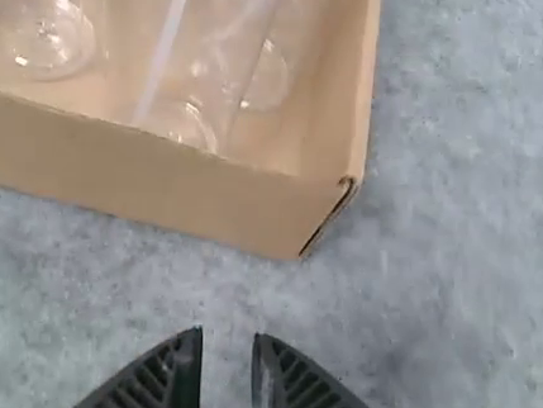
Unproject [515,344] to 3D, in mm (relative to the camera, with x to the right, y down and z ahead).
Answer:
(91, 52, 212)

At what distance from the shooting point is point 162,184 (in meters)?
0.176

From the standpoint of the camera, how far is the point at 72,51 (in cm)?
21.6

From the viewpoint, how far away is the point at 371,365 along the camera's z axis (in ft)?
0.642

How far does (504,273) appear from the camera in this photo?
8.85 inches

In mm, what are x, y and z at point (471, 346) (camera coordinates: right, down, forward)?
(73, 52, 207)

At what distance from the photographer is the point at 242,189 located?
0.559 ft

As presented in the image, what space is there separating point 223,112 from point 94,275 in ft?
0.271

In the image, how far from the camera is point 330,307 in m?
0.202

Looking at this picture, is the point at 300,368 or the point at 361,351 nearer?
the point at 300,368

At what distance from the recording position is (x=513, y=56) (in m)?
0.277

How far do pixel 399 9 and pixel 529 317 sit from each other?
0.496 feet

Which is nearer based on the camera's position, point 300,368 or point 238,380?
point 300,368

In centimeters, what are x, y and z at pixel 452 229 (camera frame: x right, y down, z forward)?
(7.2, 1.0, 22.9)

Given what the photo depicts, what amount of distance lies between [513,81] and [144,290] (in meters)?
0.194

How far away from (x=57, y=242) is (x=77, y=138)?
0.148ft

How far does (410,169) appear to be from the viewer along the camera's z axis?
0.779ft

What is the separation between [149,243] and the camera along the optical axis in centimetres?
19.6

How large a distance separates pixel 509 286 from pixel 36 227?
176mm

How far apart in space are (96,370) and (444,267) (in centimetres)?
13.2
